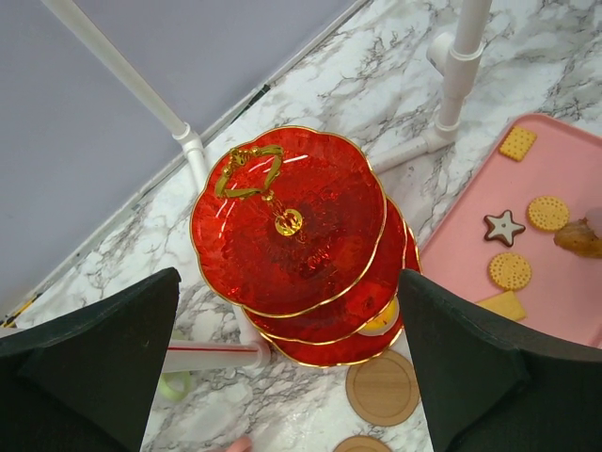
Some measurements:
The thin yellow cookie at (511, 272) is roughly 4.8 centimeters across.
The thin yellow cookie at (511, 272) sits 45.5 centimeters from the camera.
